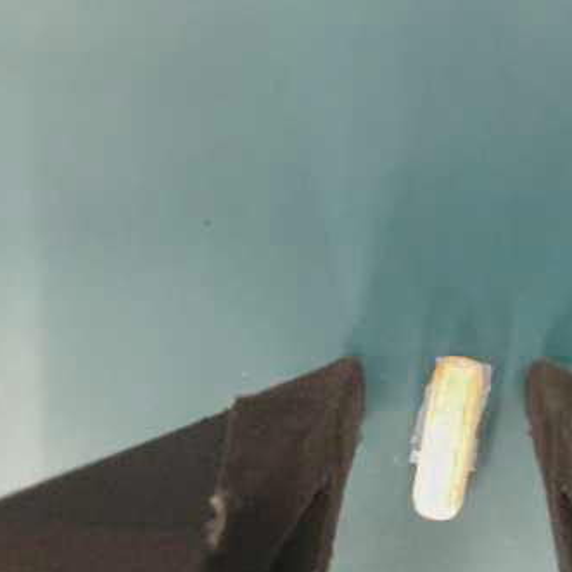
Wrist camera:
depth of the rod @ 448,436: 16.2 centimetres
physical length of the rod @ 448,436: 2.5 centimetres
